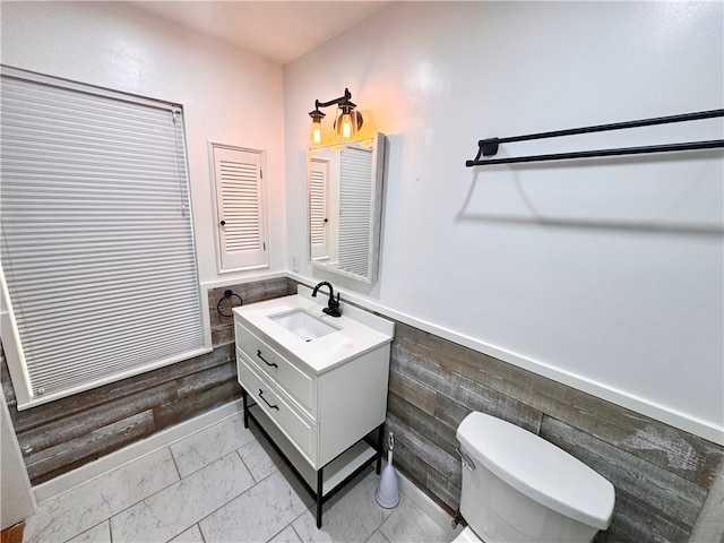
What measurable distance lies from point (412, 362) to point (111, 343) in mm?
1609

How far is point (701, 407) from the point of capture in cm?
75

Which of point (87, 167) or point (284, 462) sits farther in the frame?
point (284, 462)

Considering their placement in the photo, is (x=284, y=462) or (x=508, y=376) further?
(x=284, y=462)

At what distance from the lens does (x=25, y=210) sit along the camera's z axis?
4.11 ft

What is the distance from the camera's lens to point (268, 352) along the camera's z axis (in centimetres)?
148

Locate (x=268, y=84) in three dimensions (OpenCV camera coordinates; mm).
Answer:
(-599, -1201, 1836)

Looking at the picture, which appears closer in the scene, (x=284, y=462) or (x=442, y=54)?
(x=442, y=54)

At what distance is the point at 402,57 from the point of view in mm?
1260

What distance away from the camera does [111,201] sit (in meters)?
1.44

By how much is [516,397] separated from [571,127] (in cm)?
94

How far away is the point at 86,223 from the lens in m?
1.39

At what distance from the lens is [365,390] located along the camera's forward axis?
140cm

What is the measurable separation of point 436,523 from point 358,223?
1558mm

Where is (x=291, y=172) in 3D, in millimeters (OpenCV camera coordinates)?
(-485, -679, 1962)

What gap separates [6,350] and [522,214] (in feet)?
7.28

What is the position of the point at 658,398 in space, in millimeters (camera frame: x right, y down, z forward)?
(837, 359, 807)

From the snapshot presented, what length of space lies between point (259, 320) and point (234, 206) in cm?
77

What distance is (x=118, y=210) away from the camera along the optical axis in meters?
1.46

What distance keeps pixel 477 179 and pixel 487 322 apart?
561mm

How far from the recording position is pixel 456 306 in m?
1.22
